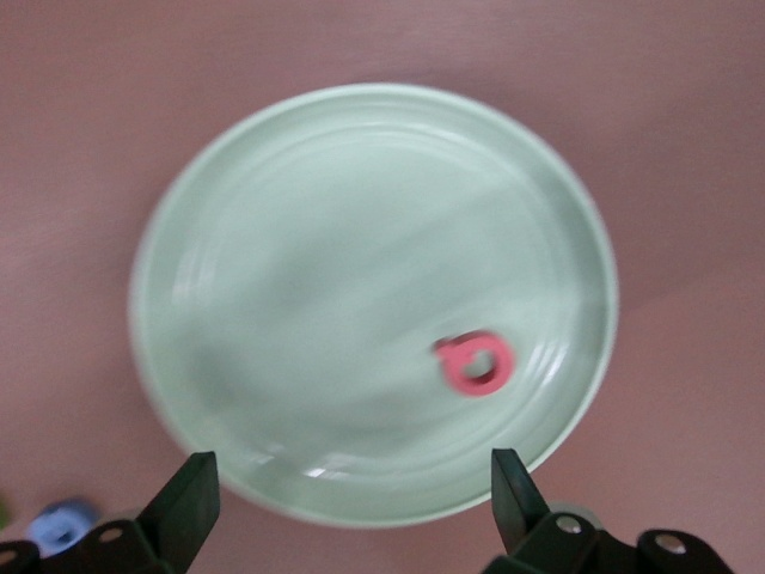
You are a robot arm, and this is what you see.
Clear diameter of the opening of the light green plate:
0.190 m
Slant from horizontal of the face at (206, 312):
23°
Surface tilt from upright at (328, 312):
90°
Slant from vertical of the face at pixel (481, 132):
41°
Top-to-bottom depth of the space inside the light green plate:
0.022 m
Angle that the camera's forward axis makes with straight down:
19°
